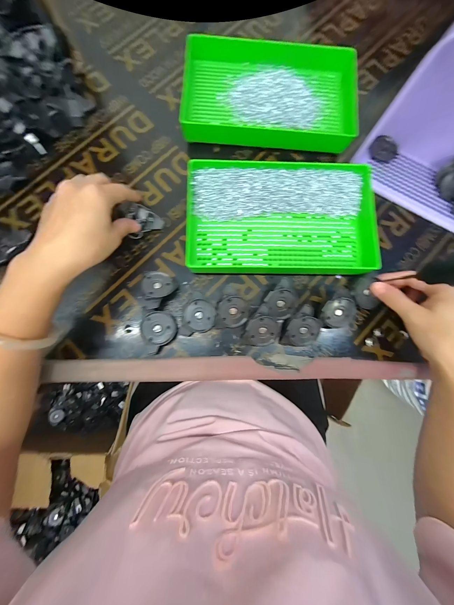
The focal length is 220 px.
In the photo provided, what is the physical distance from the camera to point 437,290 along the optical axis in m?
0.247

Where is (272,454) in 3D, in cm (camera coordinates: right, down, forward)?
(5.8, 19.3, 28.0)

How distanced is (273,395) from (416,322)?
22.0 centimetres

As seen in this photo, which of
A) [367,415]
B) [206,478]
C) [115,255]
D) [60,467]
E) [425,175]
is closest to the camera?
[206,478]

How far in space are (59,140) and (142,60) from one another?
18.5 centimetres

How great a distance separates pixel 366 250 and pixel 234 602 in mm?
353

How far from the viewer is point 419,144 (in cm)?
32.9

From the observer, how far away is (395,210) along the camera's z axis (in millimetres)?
336

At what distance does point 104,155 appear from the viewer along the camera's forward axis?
33.1 cm

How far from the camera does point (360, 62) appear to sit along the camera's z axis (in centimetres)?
37.0

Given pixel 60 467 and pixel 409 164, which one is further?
pixel 60 467

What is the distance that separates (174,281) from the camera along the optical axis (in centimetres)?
30.5

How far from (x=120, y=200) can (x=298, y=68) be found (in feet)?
1.120

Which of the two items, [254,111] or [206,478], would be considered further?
[254,111]

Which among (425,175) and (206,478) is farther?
(425,175)

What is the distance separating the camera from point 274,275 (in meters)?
0.308

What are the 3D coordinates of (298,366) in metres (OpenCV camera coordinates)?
(0.093, 0.083, 0.288)

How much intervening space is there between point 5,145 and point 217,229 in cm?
31.2

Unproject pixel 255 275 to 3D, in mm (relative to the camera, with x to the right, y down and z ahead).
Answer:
(39, -38, 309)

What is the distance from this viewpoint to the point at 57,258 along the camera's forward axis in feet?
0.640

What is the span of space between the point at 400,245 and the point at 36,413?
1.040 metres

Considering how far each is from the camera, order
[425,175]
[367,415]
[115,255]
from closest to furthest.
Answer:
[115,255], [425,175], [367,415]

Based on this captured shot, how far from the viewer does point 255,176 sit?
30.0 cm
